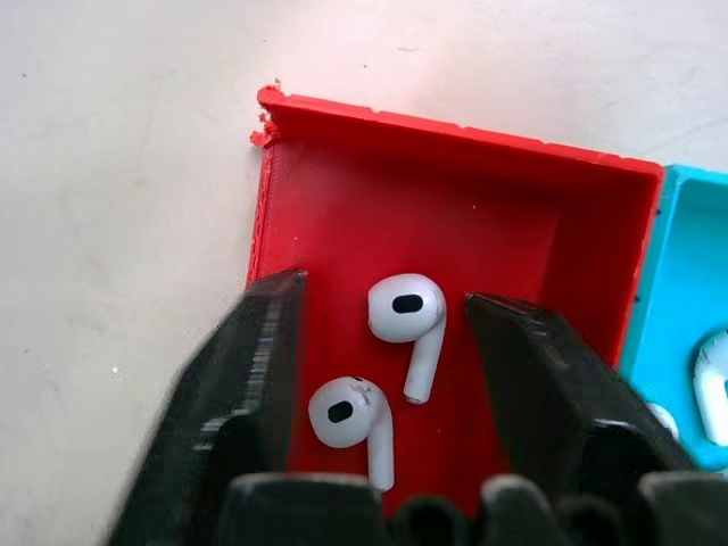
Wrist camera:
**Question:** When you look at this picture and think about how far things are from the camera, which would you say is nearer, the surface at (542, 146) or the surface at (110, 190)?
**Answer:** the surface at (542, 146)

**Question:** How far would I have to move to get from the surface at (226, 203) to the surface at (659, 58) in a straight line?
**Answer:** I'd say 112 millimeters.

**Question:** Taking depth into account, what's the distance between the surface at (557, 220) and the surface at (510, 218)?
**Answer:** Around 12 millimeters.

